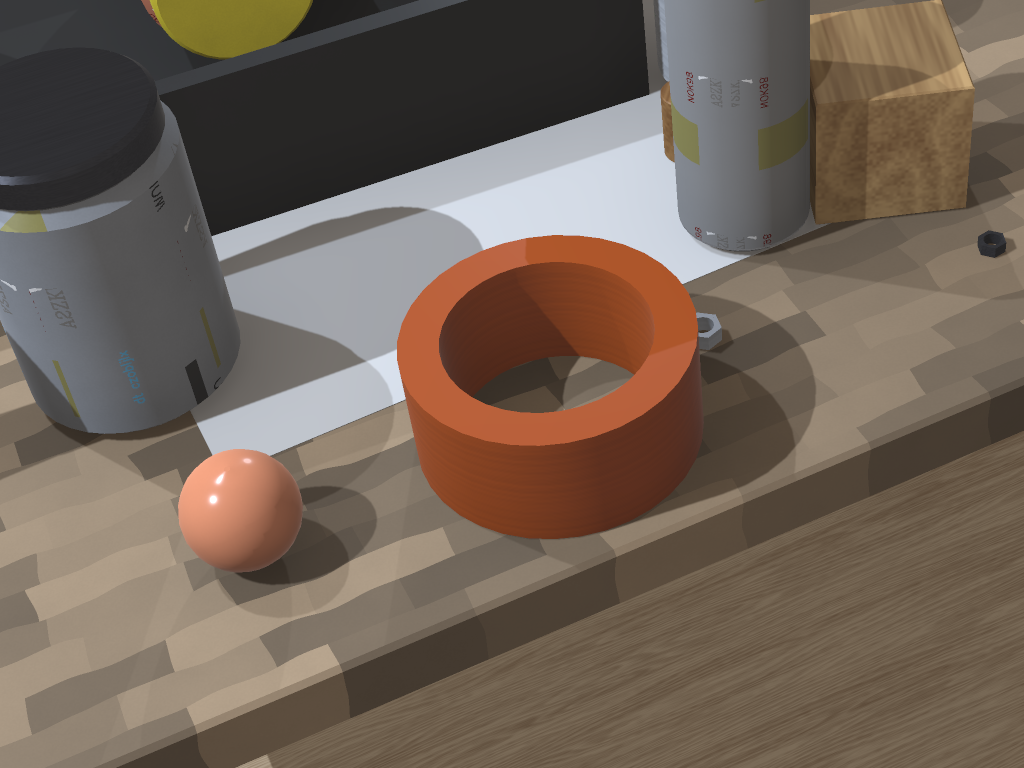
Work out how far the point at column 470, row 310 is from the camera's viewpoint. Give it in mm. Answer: 673
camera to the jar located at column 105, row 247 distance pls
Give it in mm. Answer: 636
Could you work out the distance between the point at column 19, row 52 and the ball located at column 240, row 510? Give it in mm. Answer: 371
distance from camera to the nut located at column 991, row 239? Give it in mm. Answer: 723
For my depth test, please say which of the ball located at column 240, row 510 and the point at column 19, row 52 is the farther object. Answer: point at column 19, row 52
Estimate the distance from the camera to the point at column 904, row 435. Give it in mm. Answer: 662
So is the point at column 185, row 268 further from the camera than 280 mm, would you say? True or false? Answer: true
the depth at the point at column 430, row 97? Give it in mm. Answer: 776
